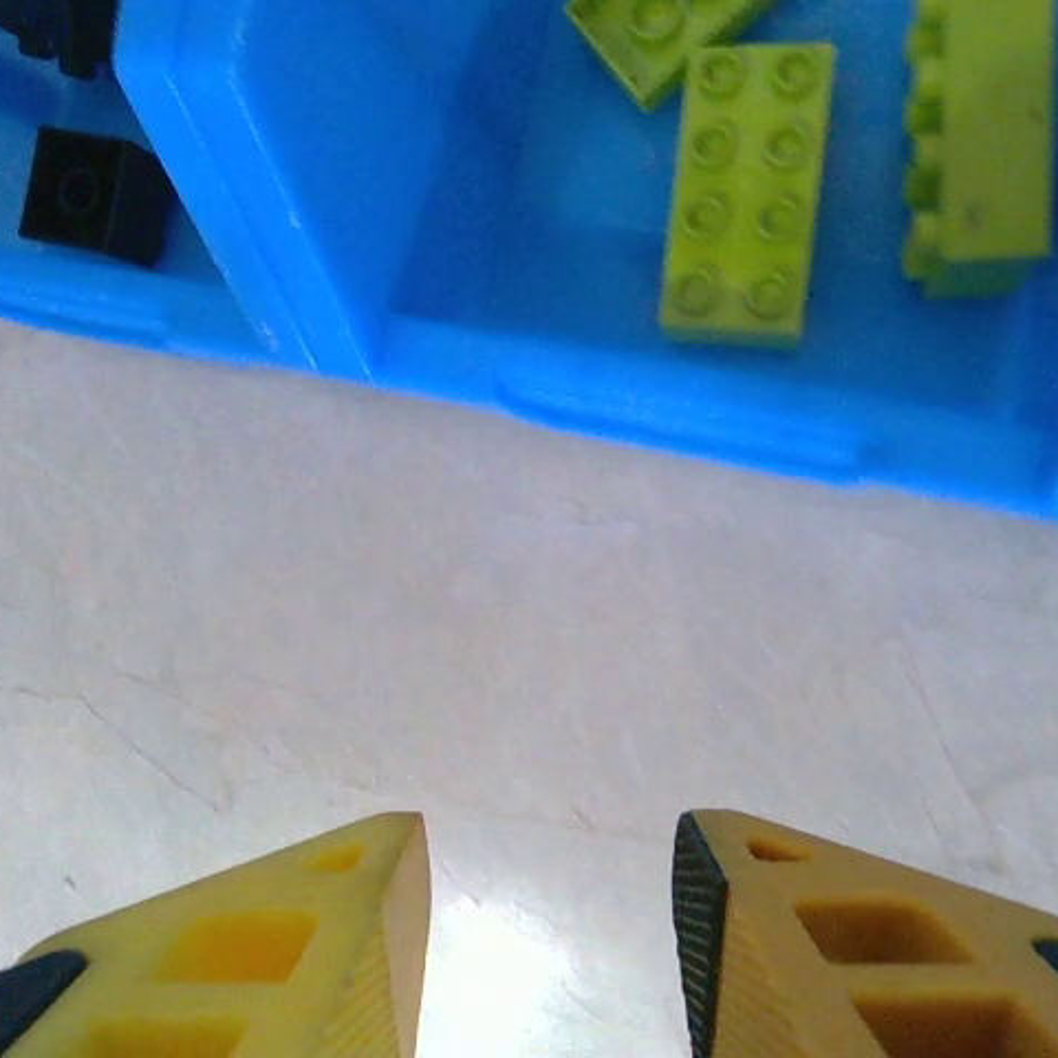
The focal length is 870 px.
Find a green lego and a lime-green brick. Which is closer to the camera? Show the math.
Green lego: at (757, 109), depth ≈ 19.1 cm
Lime-green brick: at (981, 56), depth ≈ 16.7 cm
Compare the depths: 16.7 < 19.1
Closer: lime-green brick
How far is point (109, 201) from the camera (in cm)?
23.7
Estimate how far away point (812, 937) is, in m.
0.070
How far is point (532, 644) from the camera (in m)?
0.230
